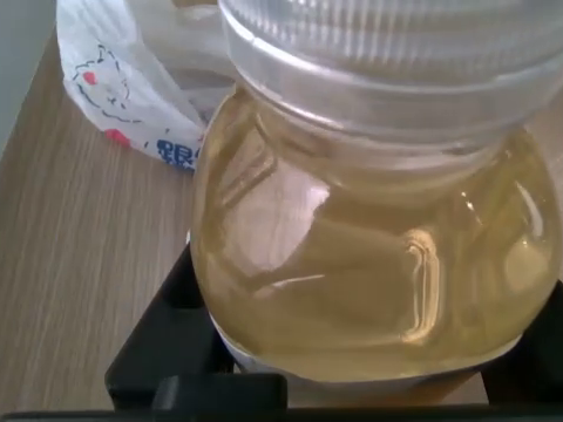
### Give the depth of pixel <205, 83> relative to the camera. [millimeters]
443 mm

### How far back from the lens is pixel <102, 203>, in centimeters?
33.0 cm

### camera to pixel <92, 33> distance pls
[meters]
0.328 m

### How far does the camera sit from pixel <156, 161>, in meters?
0.371 m

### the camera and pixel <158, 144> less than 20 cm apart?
No

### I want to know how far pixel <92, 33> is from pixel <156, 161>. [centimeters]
11.6 cm

